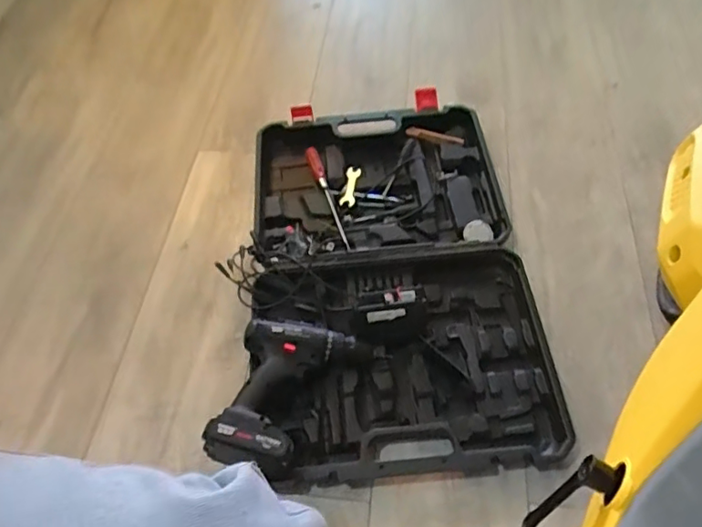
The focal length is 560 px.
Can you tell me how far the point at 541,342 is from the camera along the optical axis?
0.793 m

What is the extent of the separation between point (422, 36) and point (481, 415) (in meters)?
0.762

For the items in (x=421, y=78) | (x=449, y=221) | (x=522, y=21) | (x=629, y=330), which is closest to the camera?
(x=629, y=330)

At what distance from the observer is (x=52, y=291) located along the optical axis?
94.2 centimetres

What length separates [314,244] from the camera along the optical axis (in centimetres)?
92.7

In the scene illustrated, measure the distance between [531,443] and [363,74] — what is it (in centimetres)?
89.3

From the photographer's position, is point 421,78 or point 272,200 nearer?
point 272,200

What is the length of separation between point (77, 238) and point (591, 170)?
933 mm

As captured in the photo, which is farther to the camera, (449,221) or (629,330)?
(449,221)

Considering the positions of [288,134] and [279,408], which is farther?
[288,134]

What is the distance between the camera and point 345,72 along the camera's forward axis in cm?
126.2

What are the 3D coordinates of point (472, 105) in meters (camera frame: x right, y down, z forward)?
(0.236, -0.307, 1.086)

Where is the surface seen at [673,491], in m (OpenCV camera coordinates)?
(0.234, 0.166, 0.406)

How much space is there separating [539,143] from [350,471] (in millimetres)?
687

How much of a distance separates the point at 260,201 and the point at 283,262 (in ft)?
0.577

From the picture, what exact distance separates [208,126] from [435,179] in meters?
0.523

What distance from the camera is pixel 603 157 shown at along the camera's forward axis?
39.81 inches

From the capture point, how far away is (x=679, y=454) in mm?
410

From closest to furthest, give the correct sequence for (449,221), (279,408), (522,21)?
(279,408), (449,221), (522,21)

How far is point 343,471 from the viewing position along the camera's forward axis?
2.291ft

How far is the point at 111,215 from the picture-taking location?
1.053 metres

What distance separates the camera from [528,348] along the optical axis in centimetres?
79.1

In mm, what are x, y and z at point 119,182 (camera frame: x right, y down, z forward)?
(-462, -161, 1120)
